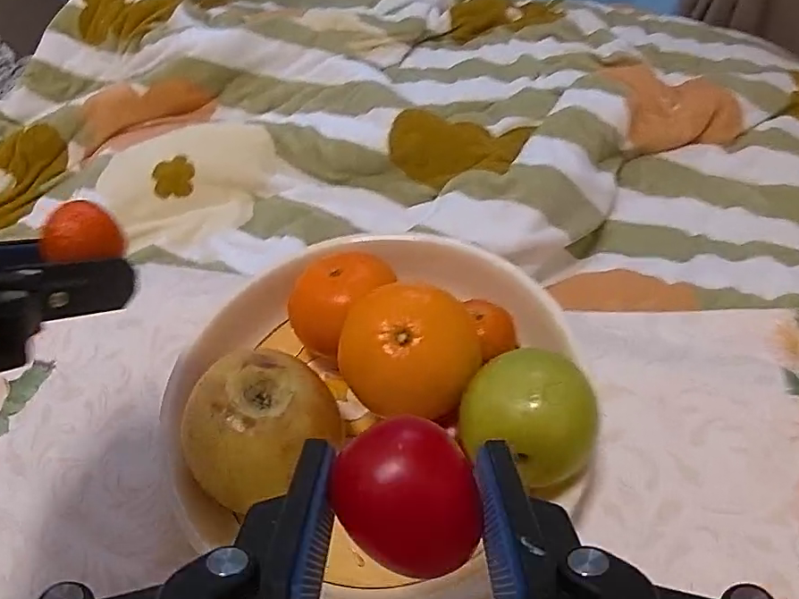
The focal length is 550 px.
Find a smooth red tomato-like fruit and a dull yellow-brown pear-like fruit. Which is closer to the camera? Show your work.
Smooth red tomato-like fruit: at (406, 496), depth ≈ 10.1 cm
Dull yellow-brown pear-like fruit: at (258, 429), depth ≈ 20.3 cm
Comparison: 10.1 < 20.3
Answer: smooth red tomato-like fruit
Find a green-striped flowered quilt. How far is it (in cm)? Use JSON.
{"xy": [491, 139], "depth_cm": 66.9}
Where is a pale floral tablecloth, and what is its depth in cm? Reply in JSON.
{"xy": [714, 469], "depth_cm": 23.1}
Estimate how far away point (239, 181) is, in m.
0.685
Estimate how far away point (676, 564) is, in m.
0.207
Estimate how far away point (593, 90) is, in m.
0.666
